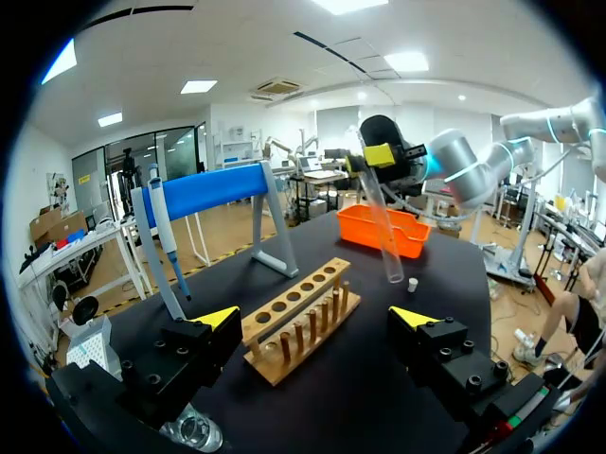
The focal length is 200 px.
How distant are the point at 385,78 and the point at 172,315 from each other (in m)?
4.333

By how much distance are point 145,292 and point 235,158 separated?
361.8 cm

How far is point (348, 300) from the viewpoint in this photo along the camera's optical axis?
0.382 meters

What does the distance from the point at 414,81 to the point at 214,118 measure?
4348 millimetres

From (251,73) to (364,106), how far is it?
3423 mm

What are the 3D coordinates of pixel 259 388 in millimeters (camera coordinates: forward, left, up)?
(221, 77, -217)

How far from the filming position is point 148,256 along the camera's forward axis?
0.241 metres

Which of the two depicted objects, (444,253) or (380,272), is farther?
(444,253)

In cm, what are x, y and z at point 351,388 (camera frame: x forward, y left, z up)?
(22.1, -5.4, -21.4)

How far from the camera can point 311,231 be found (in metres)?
0.735

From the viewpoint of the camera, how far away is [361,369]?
0.250 meters

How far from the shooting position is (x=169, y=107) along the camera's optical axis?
2905 mm

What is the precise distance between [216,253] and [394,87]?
4.346 meters

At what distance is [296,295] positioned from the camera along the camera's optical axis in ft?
0.994

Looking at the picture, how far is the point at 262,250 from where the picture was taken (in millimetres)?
614

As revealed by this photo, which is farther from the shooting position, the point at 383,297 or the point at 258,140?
the point at 258,140

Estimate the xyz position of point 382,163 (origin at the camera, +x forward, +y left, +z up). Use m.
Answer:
(0.206, -0.077, 0.083)

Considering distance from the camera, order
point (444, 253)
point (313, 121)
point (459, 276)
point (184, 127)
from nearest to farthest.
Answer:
point (459, 276), point (444, 253), point (184, 127), point (313, 121)

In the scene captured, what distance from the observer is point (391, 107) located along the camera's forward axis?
421.3cm

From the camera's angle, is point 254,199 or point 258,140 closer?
point 254,199

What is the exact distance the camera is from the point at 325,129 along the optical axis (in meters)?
5.749

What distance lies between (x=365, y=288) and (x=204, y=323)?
0.394 metres

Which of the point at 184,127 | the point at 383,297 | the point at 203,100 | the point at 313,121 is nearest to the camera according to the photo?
the point at 383,297
